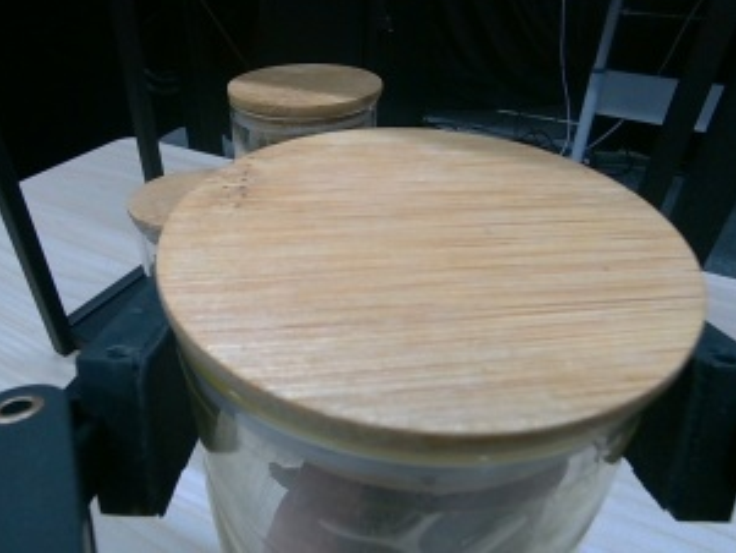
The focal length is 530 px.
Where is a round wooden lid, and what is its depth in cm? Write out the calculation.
Pixel: (431, 292)
Opposite edges: (162, 297), (702, 297)
Apparent size = 702 - 162 = 540 px
Real size: about 6.7 cm
Depth = focal length * real size / apparent size = 530 * 6.7 / 540 = 6.6 cm
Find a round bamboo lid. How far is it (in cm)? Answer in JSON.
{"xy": [157, 194], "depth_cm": 28.2}
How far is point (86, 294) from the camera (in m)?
0.381
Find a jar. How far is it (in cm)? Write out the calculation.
Pixel: (294, 101)
Opposite edges: (230, 116), (380, 83)
Apparent size = sqrt((380 - 230)^2 + (116 - 83)^2) = 154 px
Real size: about 6.5 cm
Depth = focal length * real size / apparent size = 530 * 6.5 / 154 = 22.4 cm
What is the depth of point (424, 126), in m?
2.260
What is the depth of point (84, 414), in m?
0.068
